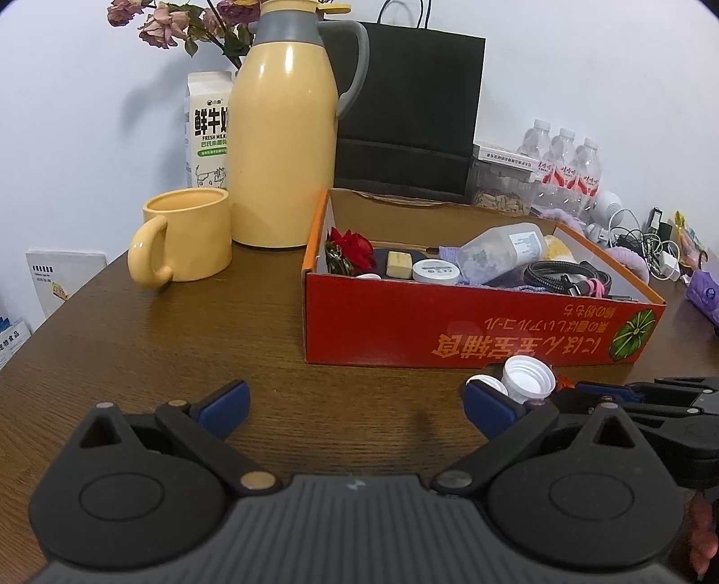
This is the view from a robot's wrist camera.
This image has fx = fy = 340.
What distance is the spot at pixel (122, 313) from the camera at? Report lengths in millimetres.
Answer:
252 mm
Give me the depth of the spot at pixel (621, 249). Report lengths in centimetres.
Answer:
40.0 cm
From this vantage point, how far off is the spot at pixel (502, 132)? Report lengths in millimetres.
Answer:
541 mm
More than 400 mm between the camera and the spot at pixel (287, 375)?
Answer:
no
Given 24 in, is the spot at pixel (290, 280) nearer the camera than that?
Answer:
yes
